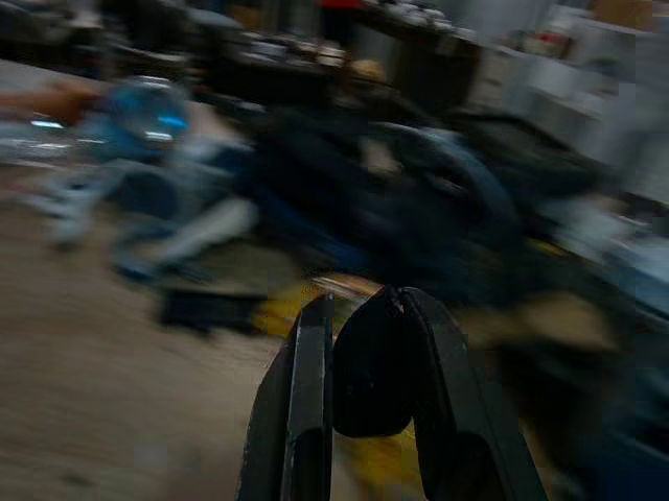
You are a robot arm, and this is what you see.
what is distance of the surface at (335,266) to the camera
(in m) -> Around 0.306 meters.
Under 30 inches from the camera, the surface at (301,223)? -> Yes.
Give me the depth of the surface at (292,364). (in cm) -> Depth: 7.7 centimeters.
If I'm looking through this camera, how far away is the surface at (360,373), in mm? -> Roughly 93 millimeters from the viewpoint.
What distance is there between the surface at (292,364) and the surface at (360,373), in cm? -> Best guess: 2.2 centimeters.
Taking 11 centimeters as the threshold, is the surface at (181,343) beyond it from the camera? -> Yes.
